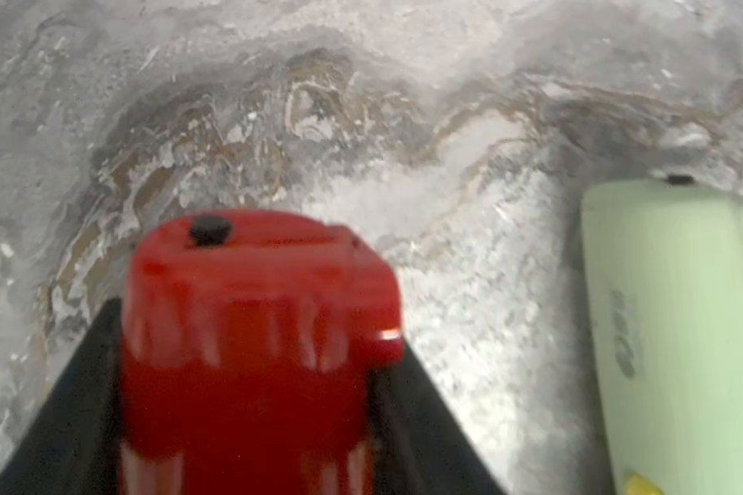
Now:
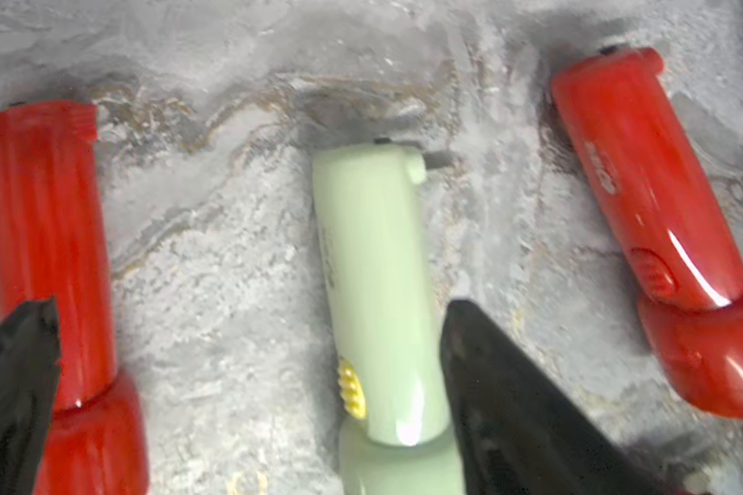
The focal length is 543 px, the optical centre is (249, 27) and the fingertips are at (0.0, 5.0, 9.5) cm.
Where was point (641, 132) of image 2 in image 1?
out of view
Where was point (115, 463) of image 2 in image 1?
out of view
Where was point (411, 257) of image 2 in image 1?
out of view
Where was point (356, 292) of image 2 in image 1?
[673, 385]
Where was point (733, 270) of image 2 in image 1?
out of view
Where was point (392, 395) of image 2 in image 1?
out of view
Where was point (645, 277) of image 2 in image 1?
out of view
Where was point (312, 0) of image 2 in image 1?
out of view
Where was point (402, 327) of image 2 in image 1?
[736, 438]
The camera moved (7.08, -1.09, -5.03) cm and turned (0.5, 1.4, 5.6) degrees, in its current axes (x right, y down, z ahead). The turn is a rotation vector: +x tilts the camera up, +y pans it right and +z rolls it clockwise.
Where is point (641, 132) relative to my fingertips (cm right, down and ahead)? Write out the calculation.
Match in image 1: out of view, so can't triangulate
Depth by eye ≈ 20.2 cm
Right of the camera ≈ 14.6 cm
Down from the camera ≈ 3.7 cm
From the fingertips = (right, down, depth) - fingertips = (14.6, 3.7, 20.2) - (0.0, 5.0, 9.5) = (14.6, -1.3, 10.7) cm
Would the fingertips close on that exact spot? no
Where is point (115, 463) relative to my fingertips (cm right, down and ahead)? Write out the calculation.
Match in image 1: out of view, so can't triangulate
Depth by eye ≈ 16.6 cm
Right of the camera ≈ -4.1 cm
Down from the camera ≈ 12.6 cm
From the fingertips = (right, down, depth) - fingertips = (-4.1, 12.6, 16.6) - (0.0, 5.0, 9.5) = (-4.1, 7.6, 7.1) cm
Would the fingertips close on that exact spot? no
